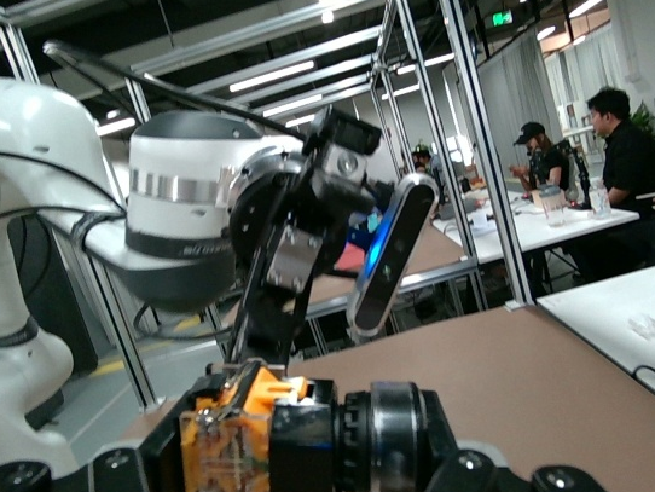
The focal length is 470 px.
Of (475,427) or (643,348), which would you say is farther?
(643,348)

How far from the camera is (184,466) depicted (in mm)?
131

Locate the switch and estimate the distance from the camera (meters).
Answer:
[274, 445], 0.123 meters

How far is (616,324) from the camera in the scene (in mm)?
1043

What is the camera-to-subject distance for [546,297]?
1314mm

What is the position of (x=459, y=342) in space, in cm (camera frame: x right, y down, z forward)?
(34.5, 25.1, 120.5)

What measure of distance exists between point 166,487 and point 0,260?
0.673 meters

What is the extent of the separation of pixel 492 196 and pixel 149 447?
4.254 feet

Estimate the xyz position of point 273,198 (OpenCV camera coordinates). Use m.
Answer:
(-0.034, -0.030, 0.303)

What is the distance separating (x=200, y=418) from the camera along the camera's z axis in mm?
128

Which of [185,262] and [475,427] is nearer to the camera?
[185,262]

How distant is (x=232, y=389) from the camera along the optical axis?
13.3 centimetres

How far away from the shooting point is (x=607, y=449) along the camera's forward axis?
0.688m

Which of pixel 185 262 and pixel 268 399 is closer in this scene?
pixel 268 399

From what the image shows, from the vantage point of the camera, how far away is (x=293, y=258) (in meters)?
0.305

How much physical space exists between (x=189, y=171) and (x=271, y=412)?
0.793 ft

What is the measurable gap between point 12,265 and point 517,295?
3.949 feet

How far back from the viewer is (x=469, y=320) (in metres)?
1.330
